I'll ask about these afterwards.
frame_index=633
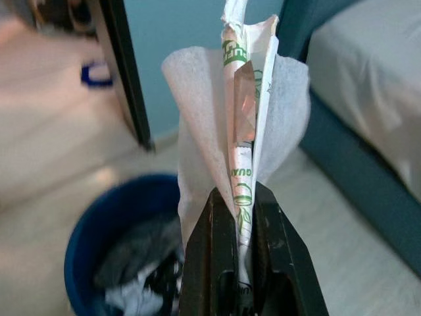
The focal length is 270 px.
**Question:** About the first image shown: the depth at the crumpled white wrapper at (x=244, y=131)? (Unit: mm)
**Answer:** That's 81 millimeters.

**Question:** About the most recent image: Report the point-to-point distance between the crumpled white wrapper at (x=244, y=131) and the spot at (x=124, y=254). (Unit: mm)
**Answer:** About 492 millimeters, straight-line.

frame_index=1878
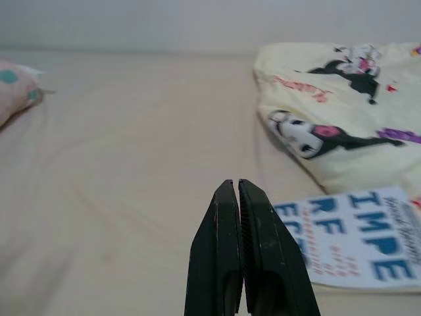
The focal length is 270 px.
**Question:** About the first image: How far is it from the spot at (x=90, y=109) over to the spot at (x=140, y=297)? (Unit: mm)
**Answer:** approx 658 millimeters

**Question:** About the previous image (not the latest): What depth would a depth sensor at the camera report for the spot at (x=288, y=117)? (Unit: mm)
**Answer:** Roughly 102 millimeters from the viewpoint.

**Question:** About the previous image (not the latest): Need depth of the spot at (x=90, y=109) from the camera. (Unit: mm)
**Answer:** It's about 917 millimeters away.

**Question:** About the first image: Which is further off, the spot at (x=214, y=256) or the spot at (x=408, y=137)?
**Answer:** Probably the spot at (x=408, y=137).

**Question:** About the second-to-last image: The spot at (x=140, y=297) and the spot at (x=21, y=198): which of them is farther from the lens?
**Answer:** The spot at (x=21, y=198) is further away.

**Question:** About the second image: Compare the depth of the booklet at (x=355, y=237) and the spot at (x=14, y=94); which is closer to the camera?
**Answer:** The booklet at (x=355, y=237) sits closer.

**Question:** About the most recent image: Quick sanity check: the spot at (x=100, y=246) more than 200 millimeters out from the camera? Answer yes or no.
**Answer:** yes

